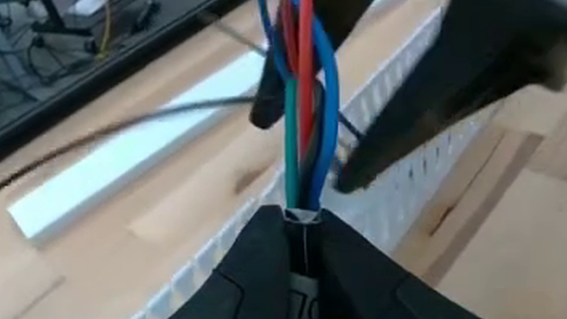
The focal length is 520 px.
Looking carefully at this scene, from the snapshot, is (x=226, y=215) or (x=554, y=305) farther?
(x=226, y=215)

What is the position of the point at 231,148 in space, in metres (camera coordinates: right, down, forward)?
(-0.037, -0.008, 0.366)

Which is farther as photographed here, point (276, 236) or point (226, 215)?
point (226, 215)

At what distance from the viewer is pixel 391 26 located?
44.4 cm

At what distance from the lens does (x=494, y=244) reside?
9.89 inches

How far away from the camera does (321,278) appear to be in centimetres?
8.5

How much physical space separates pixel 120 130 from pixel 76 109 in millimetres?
78

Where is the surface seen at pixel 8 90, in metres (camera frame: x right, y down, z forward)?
(-1.358, -0.340, 2.462)

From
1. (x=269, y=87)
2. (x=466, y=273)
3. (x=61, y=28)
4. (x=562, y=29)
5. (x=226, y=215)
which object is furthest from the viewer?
(x=61, y=28)

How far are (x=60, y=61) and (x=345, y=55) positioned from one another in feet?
8.297

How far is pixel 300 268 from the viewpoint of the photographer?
90mm

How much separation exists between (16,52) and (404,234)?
271.2 centimetres

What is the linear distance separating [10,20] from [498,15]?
3.342 metres

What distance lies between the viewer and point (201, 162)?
361 mm

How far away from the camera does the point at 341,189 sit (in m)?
0.176

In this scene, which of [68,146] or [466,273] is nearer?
[466,273]

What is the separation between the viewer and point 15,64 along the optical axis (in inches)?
99.17

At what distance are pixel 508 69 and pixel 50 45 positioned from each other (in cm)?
299.0

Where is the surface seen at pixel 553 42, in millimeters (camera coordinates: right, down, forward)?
(71, -31, 140)

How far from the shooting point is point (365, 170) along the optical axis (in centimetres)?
17.1

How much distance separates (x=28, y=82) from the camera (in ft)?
8.188

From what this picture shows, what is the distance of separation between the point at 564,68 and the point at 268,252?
4.85 inches

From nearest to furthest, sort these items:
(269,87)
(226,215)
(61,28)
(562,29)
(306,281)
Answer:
(306,281) < (562,29) < (269,87) < (226,215) < (61,28)
